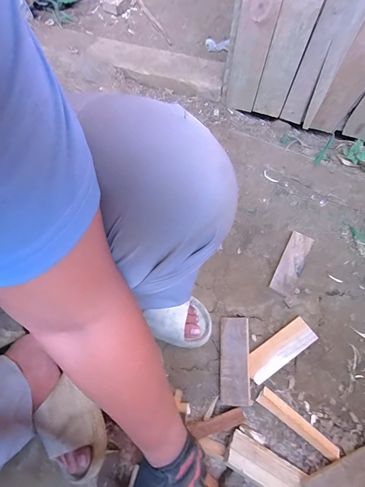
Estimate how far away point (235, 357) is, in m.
0.61
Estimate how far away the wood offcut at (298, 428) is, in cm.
58.0
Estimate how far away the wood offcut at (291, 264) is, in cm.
71.3
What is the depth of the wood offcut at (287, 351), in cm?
63.6
